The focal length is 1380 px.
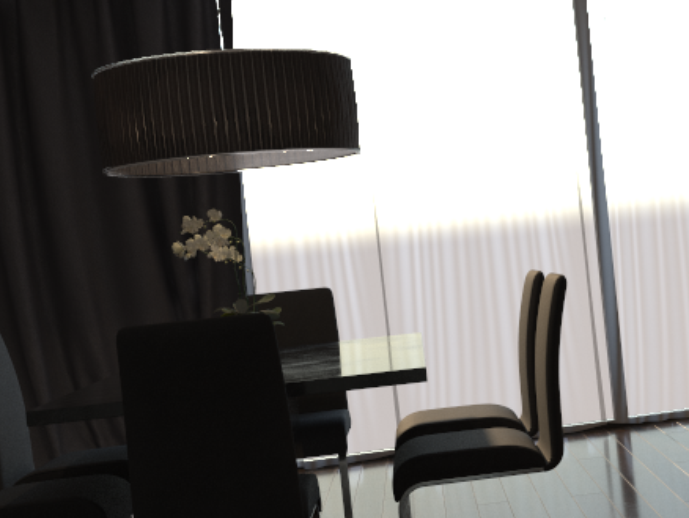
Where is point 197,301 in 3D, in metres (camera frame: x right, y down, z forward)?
(-0.71, 0.21, 7.18)

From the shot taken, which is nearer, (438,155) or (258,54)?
(258,54)

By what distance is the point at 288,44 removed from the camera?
24.1ft

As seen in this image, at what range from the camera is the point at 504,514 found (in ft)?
18.0

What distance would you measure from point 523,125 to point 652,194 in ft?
2.60

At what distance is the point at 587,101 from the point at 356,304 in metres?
1.65

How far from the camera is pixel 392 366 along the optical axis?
3968mm

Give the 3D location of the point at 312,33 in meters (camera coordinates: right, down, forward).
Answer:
(-0.15, -1.15, 7.28)

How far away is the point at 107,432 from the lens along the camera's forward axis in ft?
23.2

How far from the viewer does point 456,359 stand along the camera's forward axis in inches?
289

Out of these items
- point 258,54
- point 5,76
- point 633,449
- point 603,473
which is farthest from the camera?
point 5,76

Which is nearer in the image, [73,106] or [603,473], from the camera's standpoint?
[603,473]

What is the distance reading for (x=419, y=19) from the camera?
7.38 metres

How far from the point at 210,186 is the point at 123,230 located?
1.51 feet

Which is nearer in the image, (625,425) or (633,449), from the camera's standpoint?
(633,449)

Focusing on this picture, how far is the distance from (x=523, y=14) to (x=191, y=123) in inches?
138

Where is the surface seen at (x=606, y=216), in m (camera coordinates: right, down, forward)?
(1.40, -0.23, 7.38)

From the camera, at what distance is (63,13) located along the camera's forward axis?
23.4ft

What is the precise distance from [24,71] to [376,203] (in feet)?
5.87

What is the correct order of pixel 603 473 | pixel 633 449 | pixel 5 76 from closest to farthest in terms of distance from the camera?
pixel 603 473 < pixel 633 449 < pixel 5 76

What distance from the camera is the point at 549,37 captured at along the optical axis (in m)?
7.38

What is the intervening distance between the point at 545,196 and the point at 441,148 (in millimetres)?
602

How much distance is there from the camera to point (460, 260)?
7334 mm
